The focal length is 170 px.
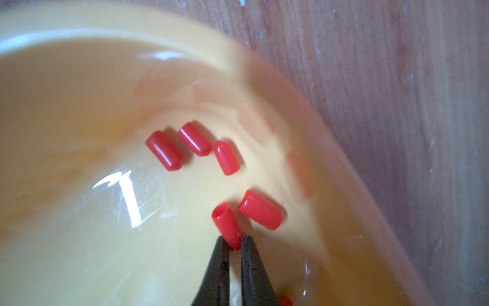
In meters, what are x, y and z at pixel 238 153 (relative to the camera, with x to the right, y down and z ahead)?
(-0.001, 0.001, 0.098)

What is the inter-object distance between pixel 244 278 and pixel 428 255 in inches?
5.38

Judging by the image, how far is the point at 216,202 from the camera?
101 mm

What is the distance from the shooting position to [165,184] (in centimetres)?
9.9

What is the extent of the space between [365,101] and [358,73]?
0.65 inches

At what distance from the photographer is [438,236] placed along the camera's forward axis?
117 millimetres

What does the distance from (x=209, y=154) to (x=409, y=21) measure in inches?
5.49

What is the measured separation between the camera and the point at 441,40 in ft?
0.343

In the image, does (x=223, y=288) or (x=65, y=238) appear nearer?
(x=223, y=288)

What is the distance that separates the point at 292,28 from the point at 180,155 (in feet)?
0.299

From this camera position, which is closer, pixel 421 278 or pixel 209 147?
pixel 209 147

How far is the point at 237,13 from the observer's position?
0.303ft

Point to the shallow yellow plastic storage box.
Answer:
(79,105)

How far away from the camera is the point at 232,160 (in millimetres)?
94

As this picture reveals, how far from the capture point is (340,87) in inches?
3.99

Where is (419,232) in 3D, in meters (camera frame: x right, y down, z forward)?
(0.121, 0.051, 0.115)

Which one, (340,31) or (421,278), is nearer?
(340,31)

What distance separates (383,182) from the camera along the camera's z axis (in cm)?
11.0
